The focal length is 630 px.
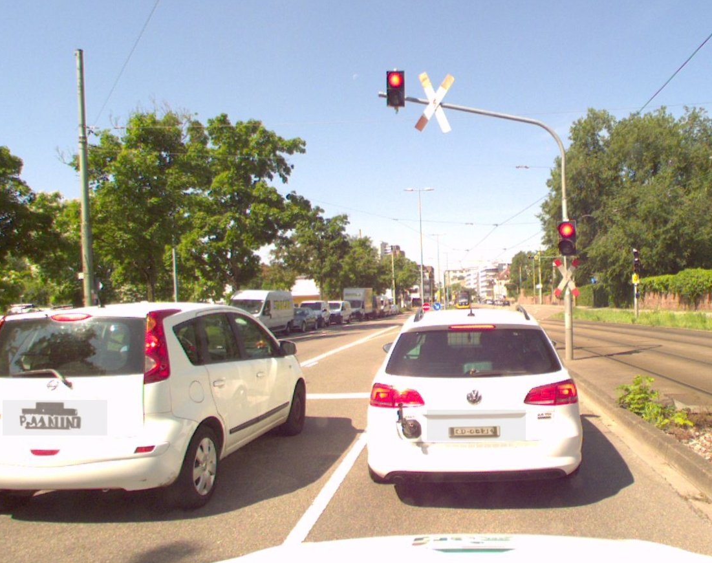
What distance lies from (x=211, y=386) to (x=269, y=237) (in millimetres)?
36230

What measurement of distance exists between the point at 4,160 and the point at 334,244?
3067cm

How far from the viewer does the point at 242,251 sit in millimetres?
35312

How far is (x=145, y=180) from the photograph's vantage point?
1057 inches

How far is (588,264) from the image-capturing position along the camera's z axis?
56.6 meters

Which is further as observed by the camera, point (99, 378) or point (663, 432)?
point (663, 432)

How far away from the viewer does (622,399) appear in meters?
7.39

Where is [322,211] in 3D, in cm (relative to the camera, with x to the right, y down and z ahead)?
(-245, -605, 5723)

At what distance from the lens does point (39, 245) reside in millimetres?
28498

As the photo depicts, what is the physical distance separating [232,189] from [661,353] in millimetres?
26548

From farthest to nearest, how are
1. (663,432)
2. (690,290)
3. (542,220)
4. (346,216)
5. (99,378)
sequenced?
(542,220) → (346,216) → (690,290) → (663,432) → (99,378)

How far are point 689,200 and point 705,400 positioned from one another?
1881 inches

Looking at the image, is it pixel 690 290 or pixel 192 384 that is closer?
pixel 192 384

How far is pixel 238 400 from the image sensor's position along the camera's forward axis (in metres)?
5.63

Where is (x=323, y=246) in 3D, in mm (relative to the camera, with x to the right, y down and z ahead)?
(-2394, -3085, 57163)

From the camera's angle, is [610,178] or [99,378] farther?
[610,178]

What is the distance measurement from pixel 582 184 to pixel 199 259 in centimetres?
3429

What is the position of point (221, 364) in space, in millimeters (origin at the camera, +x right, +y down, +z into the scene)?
(-1077, 691, 5528)

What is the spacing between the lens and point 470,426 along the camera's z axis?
15.1 feet

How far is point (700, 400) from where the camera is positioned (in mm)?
7196

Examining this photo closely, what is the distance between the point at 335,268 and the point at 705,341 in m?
41.7

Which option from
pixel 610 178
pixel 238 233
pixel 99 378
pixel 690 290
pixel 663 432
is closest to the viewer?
pixel 99 378

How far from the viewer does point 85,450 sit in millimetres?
4396
